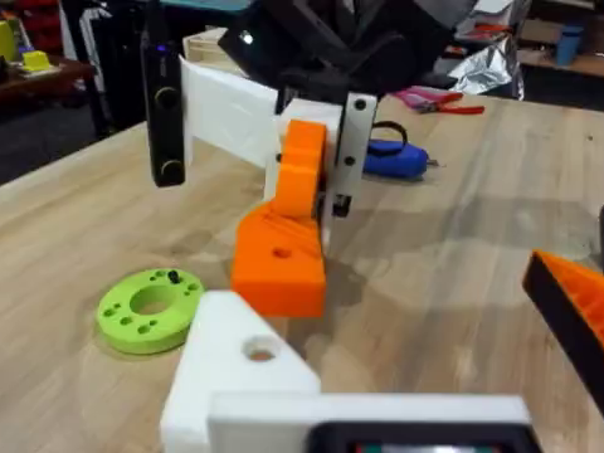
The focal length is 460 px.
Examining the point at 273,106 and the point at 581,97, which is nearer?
the point at 273,106

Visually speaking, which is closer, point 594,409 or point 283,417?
point 283,417

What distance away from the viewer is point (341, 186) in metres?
0.314

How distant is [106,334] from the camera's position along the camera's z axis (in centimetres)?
35.9

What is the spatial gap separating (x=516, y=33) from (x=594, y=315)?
2.018m

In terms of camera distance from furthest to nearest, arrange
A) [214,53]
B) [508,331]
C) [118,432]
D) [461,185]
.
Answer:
[214,53]
[461,185]
[508,331]
[118,432]

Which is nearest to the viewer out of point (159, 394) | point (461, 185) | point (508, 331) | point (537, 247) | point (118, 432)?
point (118, 432)

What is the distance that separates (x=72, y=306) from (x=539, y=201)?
52.8 cm

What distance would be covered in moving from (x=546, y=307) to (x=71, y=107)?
3683mm

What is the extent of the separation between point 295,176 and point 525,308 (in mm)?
286

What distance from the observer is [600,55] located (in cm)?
180.5

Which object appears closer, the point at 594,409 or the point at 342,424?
the point at 342,424

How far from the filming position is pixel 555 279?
17.2 cm

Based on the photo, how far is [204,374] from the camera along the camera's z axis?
0.122 m

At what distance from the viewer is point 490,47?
1550mm

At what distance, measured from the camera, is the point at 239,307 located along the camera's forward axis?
151mm

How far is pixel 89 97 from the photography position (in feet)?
8.737

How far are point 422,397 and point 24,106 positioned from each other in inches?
153.82

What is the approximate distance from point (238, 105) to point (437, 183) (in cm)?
34.8

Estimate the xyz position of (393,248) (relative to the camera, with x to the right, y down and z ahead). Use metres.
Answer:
(0.096, 0.023, 0.480)

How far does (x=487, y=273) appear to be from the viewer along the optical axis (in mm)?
442

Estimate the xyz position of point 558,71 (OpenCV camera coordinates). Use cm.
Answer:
(104.5, -63.4, 184.1)

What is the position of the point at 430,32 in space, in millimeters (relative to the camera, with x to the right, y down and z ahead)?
(94, -142, 333)
